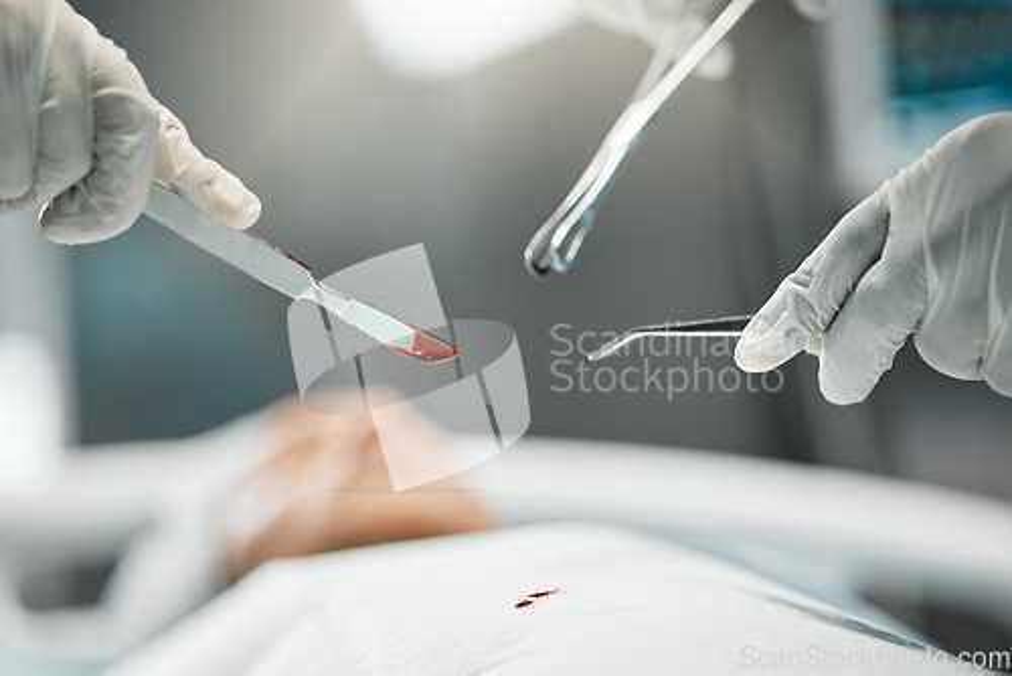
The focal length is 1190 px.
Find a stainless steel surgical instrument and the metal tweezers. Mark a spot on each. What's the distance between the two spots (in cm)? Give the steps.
Stainless steel surgical instrument: at (290, 278), depth: about 37.0 cm
Metal tweezers: at (675, 332), depth: about 39.0 cm
Offset across the image: about 12.4 cm
Depth offset = 39.0 - 37.0 = 2.0 cm
Distance = sqrt(offset across the image^2 + depth offset^2) = sqrt(12.4^2 + 2.0^2) = 12.6 cm
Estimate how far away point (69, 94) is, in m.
0.337
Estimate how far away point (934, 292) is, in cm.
36.5
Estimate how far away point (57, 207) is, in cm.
35.7
